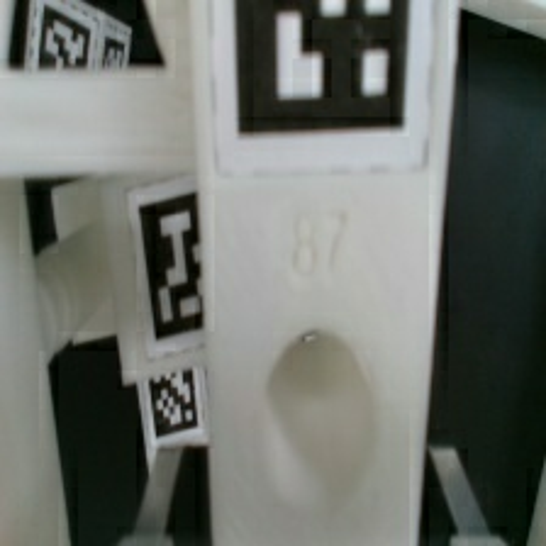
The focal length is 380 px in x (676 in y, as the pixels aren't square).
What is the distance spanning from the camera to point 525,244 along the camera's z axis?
0.20 metres

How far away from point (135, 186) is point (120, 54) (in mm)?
101

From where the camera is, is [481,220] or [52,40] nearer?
[52,40]

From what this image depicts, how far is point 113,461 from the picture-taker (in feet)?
0.71

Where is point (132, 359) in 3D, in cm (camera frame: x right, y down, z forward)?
(-4.0, 1.4, 10.8)

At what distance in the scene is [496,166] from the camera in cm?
19.1

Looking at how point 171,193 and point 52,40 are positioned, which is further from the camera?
point 52,40

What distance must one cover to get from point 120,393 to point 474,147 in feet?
0.65

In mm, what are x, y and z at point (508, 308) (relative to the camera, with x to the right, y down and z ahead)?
(119, 12, 200)

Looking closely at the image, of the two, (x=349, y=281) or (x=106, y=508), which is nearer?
(x=349, y=281)

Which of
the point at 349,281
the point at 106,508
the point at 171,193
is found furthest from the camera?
the point at 106,508

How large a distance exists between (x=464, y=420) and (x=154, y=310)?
0.568 ft

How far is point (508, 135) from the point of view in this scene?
7.44 inches

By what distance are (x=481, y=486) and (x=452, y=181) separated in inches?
3.82

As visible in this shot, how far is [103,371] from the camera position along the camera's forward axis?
209mm

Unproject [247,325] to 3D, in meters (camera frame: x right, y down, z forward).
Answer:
(-0.004, 0.004, 0.054)

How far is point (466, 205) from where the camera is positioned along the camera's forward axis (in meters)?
0.19

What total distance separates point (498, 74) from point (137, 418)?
0.687 ft

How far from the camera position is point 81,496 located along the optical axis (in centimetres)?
21.8

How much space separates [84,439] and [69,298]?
0.13 meters

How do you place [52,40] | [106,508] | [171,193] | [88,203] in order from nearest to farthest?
[171,193] → [88,203] → [52,40] → [106,508]

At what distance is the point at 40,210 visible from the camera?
198mm

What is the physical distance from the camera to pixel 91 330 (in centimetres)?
13.3
